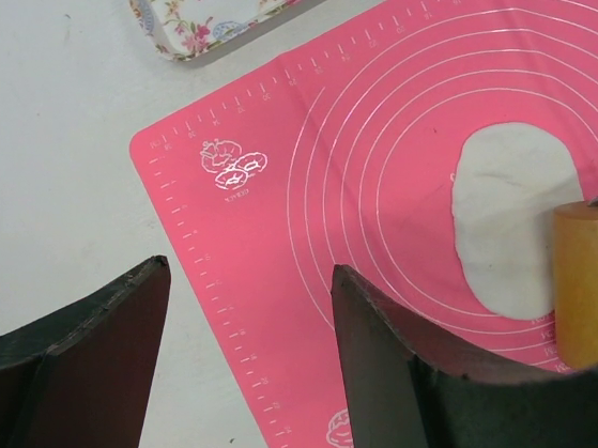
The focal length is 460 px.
| fingertip-to-dough @ (517, 175) distance (inches) | 8.8 |
| required lateral move for the rolling pin @ (595, 225) | right |
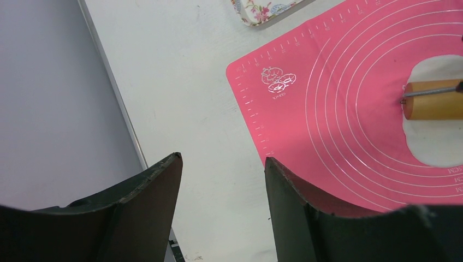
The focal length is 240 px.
| fingertip-to-rolling pin @ (434, 103) distance (inches) | 9.2 |
